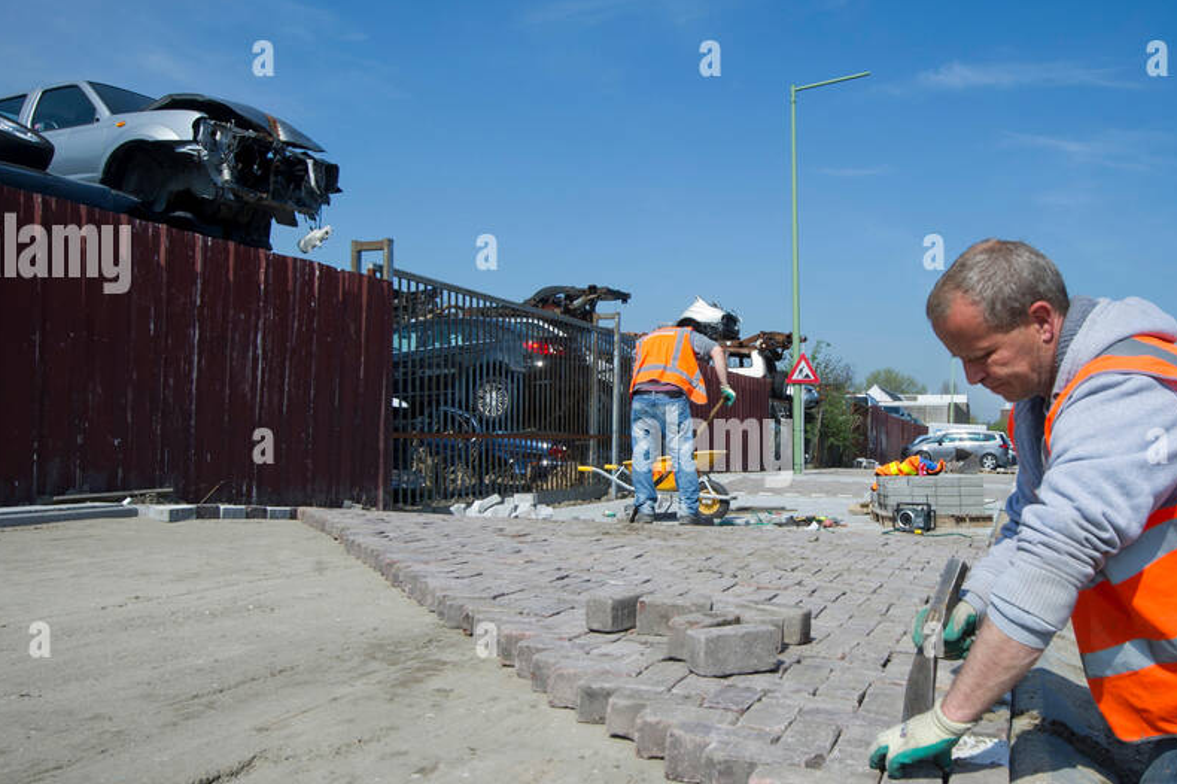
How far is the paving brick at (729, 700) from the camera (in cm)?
311.7
